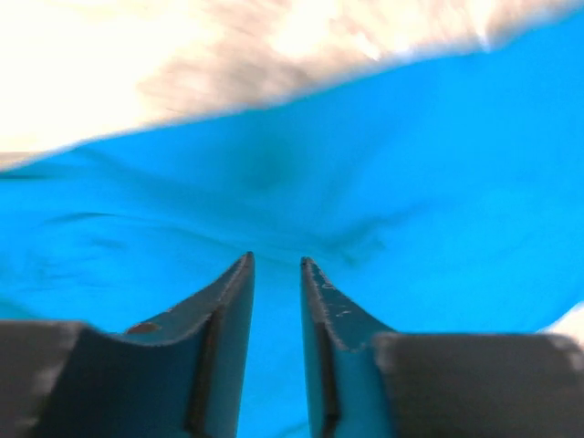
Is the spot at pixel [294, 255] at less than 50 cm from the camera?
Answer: Yes
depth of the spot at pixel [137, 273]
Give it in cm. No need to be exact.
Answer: 22
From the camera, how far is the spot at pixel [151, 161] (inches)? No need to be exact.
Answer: 8
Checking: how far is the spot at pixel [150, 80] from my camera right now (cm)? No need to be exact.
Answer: 19
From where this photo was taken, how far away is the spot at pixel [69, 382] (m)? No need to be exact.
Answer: 0.03
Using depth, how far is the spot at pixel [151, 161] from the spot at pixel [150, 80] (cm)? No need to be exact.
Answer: 4
